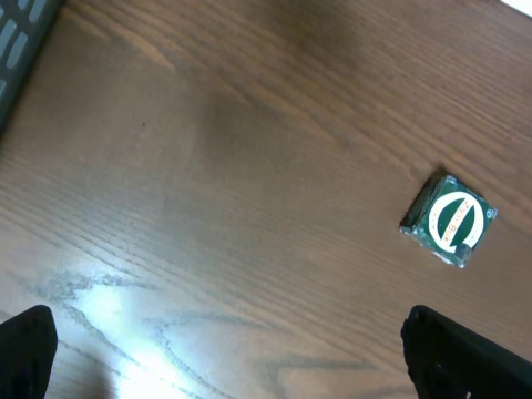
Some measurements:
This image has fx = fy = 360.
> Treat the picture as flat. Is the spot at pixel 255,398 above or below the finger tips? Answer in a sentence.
In the picture, the spot at pixel 255,398 is below the finger tips.
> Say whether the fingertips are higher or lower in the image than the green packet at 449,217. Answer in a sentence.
In the image, the fingertips appear lower than the green packet at 449,217.
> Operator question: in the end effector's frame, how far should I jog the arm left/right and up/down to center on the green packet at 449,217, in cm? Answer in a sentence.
The gripper should go 20.4 centimetres to the right and 8.5 centimetres down.
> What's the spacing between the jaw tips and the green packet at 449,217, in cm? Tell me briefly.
About 30.9 centimetres straight-line.
